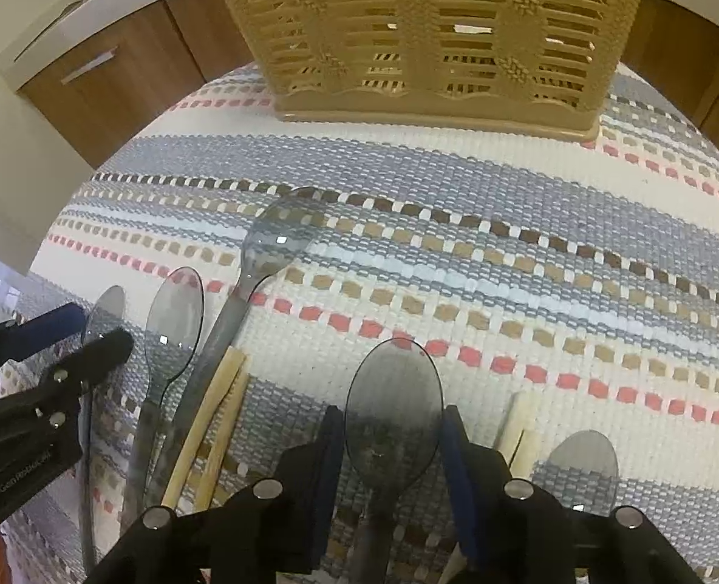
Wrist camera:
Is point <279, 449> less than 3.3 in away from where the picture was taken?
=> no
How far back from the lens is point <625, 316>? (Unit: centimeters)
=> The camera is separated from point <625, 316> by 12.3 cm.
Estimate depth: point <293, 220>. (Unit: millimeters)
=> The range from the camera to point <293, 220> is 172 mm.
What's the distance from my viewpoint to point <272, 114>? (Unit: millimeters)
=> Point <272, 114> has a depth from the camera of 211 mm.
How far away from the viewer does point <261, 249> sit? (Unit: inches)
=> The camera is separated from point <261, 249> by 6.7 in.
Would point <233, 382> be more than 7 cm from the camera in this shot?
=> yes
